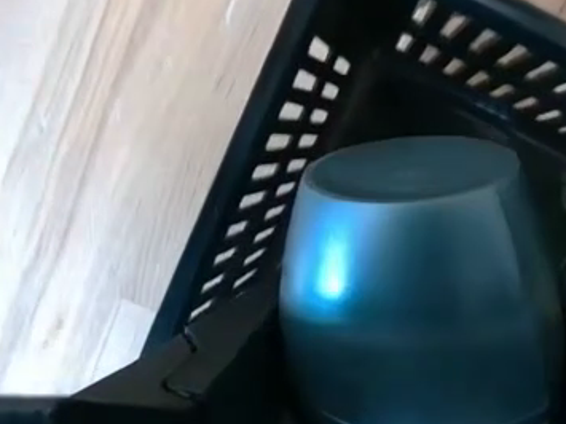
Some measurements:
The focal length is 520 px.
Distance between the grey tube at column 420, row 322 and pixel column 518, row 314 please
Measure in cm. about 1.3 cm
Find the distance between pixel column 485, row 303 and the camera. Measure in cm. about 6.2 cm
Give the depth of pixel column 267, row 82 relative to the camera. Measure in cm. about 9.2 cm
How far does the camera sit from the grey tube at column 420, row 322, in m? about 0.063 m
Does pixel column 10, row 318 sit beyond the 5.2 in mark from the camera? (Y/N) Y
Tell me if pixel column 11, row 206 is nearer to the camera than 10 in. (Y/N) Y
